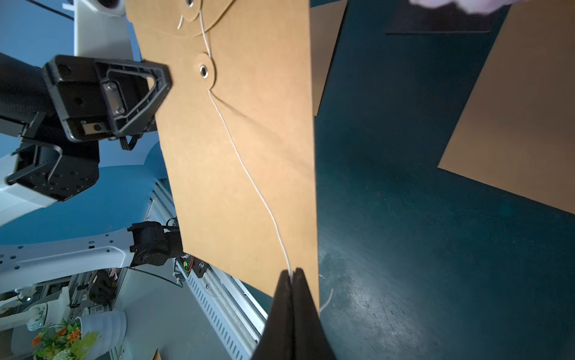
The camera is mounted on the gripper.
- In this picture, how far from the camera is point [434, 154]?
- That's 0.290 m.
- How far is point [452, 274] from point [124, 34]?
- ~0.452 m
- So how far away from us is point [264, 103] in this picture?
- Looks like 0.125 m.
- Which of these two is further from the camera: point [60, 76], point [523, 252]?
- Point [523, 252], I'd say.
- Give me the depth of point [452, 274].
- The depth is 0.256 m.
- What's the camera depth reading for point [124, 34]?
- Depth: 0.200 m.
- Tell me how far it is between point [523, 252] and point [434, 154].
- 0.135 m
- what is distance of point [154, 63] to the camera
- 0.171 m from the camera.
